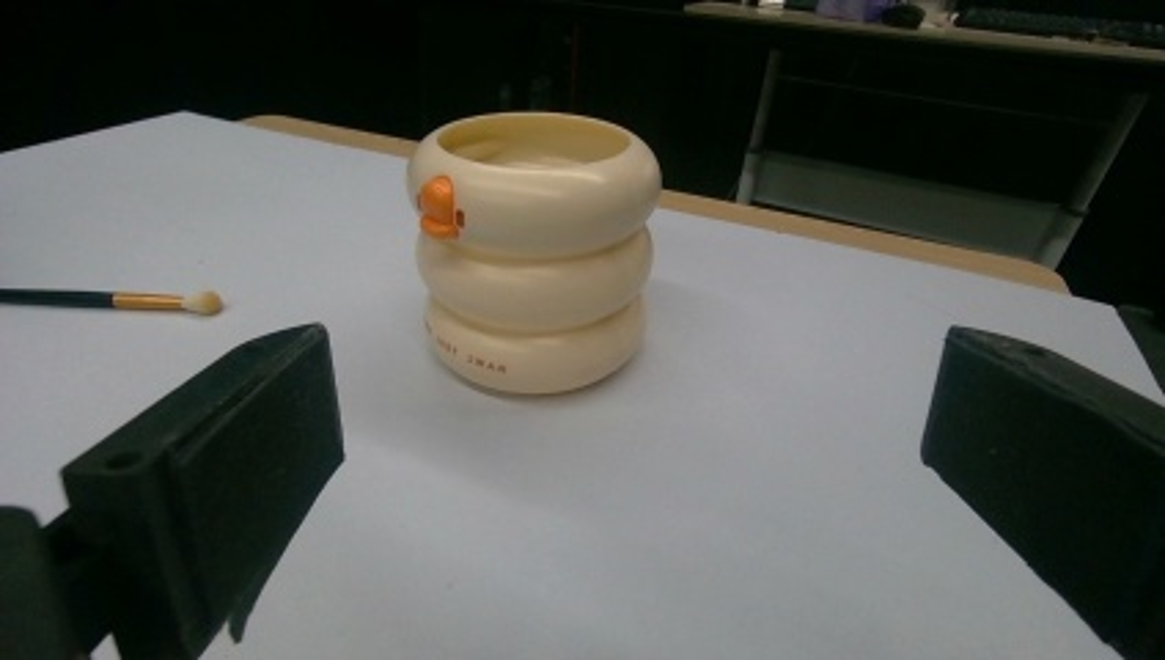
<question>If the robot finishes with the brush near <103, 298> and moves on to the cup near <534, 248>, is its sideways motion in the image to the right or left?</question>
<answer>Right</answer>
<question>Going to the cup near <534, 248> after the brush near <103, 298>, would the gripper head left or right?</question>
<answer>Right</answer>
